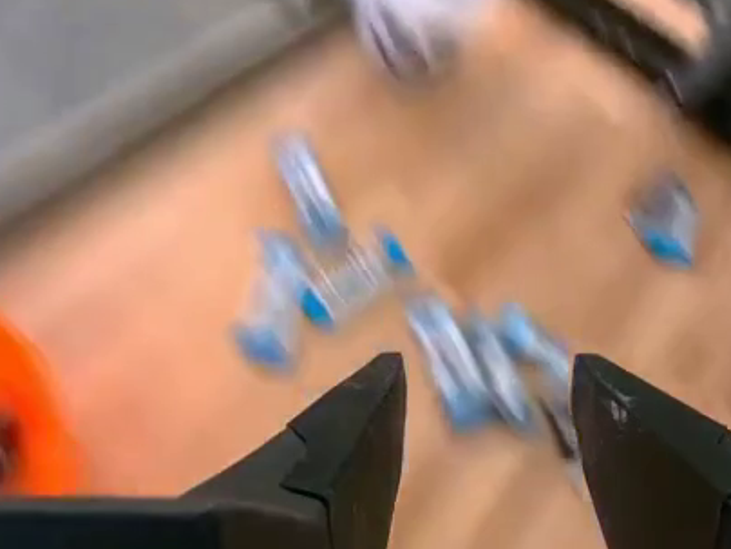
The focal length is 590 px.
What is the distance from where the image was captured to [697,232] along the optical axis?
545 millimetres

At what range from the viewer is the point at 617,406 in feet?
0.26

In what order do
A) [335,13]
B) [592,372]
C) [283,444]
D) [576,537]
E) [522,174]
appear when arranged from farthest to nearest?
[335,13]
[522,174]
[576,537]
[592,372]
[283,444]

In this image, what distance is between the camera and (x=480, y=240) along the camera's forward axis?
1.660 feet

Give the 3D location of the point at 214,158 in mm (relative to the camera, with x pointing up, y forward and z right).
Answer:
(96, 508, -124)

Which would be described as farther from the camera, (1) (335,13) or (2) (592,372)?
(1) (335,13)

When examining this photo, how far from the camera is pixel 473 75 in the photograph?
60.1cm

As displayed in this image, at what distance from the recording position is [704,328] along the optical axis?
493mm

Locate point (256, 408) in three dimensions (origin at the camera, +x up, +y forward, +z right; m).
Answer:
(-0.093, 0.416, -0.074)

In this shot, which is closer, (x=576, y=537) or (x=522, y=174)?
(x=576, y=537)

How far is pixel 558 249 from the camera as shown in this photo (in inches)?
20.19

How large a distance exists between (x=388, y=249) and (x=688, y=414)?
413mm

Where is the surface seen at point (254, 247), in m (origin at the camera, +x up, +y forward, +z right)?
(0.021, 0.475, -0.085)

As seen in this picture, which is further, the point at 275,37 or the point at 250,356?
the point at 275,37

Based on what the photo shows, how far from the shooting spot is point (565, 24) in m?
0.66

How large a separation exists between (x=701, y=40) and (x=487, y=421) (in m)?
0.58

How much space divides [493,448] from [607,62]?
1.541 feet

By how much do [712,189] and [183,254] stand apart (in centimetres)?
51.8

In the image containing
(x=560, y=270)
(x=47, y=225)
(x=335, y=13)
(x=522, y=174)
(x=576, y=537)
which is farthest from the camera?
(x=335, y=13)

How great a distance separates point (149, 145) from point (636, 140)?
1.546ft

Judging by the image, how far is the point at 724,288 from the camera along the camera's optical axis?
1.695ft

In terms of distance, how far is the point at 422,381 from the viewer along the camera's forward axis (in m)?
0.44

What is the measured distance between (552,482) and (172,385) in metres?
0.28
